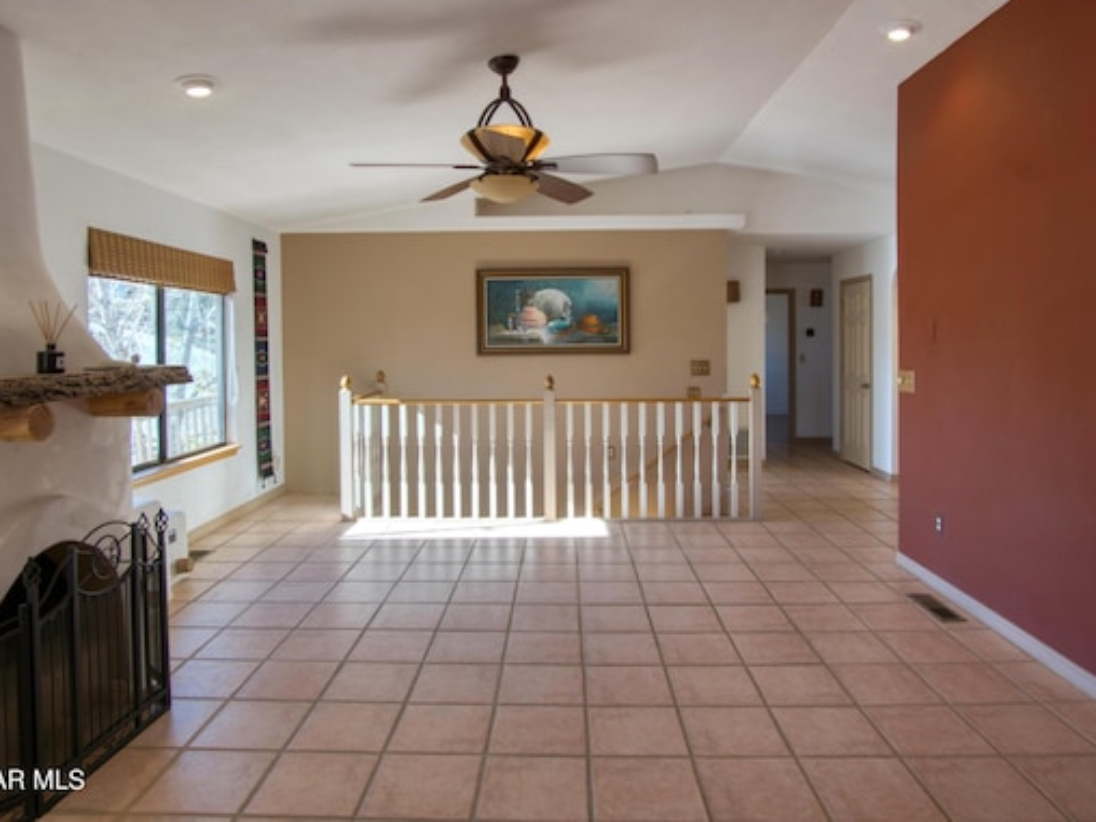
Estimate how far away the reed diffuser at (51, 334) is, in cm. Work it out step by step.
Edges: (49, 300), (57, 374)
Actual size: about 26.8 cm
Size in pixels = sqrt((57 - 49)^2 + (374 - 300)^2) = 74 px
Focal length: about 680 px
Distance = focal length * actual size / size in pixels = 680 * 26.8 / 74 = 246.3 cm
